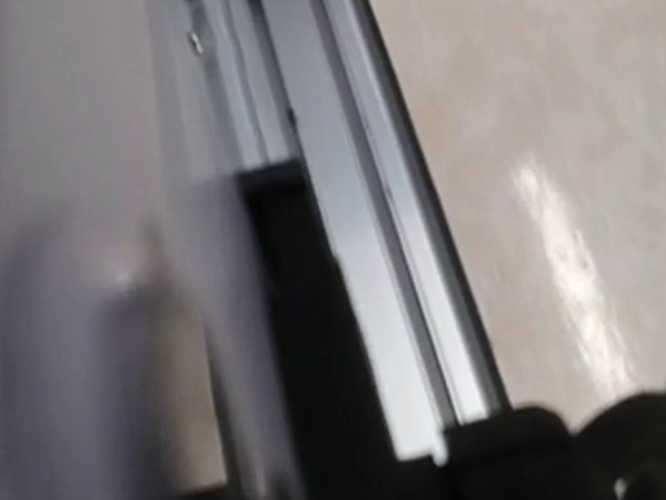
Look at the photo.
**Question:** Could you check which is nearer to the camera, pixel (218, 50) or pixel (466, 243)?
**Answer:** pixel (466, 243)

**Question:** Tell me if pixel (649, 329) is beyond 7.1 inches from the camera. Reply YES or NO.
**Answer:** YES

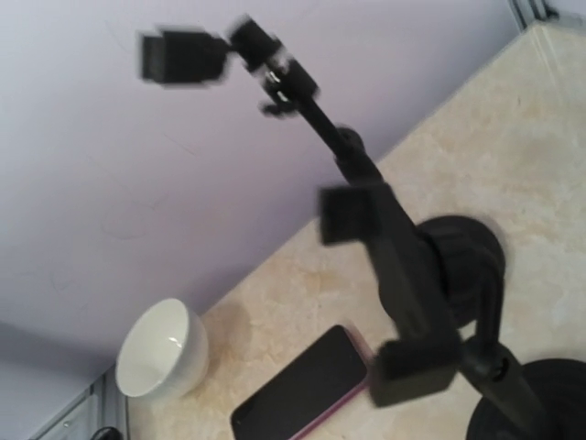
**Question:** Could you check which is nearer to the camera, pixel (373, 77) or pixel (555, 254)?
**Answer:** pixel (555, 254)

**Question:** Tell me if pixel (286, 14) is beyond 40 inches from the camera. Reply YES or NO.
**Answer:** NO

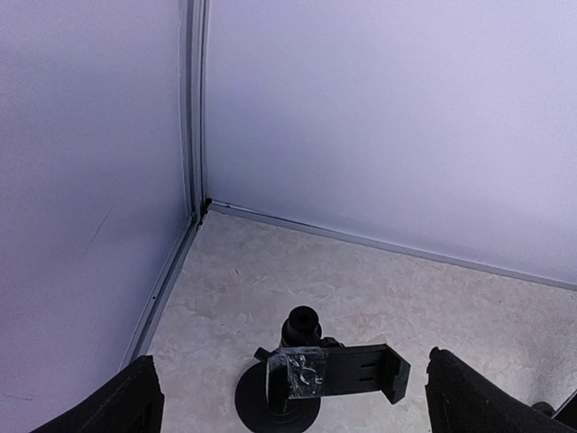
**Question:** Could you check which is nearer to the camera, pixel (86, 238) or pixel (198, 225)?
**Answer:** pixel (86, 238)

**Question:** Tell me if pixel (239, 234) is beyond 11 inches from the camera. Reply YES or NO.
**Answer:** YES

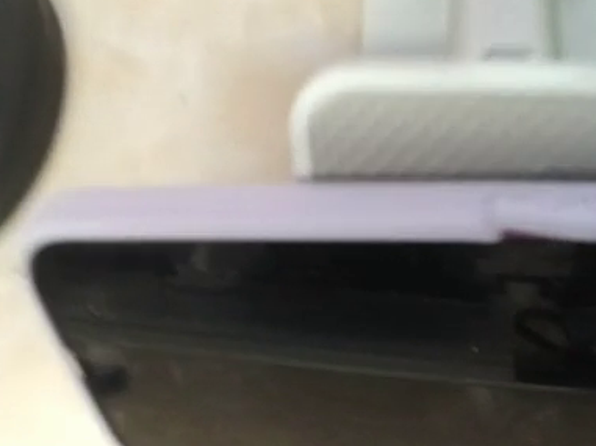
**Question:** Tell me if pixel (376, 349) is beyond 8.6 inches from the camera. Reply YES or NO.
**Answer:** NO

